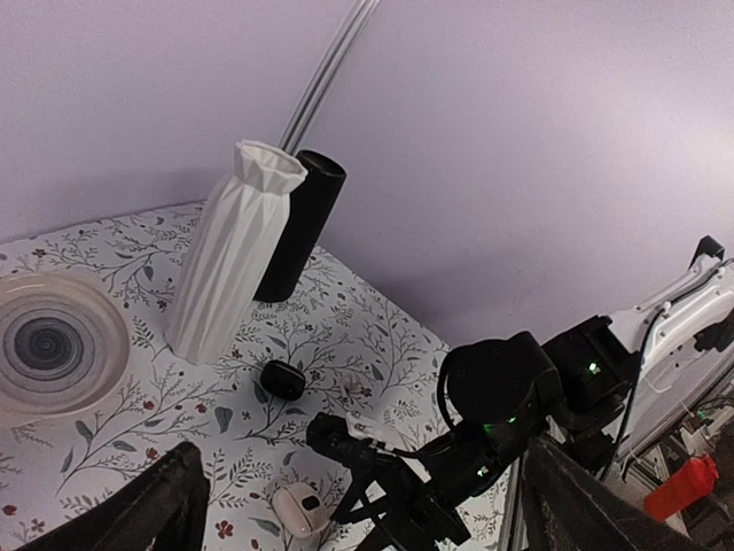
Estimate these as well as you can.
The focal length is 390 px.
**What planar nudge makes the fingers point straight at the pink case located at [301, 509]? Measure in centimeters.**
The move is 6.1cm left and 25.9cm down.

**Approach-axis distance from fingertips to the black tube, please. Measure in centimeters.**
41.1cm from the fingertips.

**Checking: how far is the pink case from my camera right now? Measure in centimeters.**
32.5cm.

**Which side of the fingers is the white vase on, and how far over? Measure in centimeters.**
Around 11.9cm left.

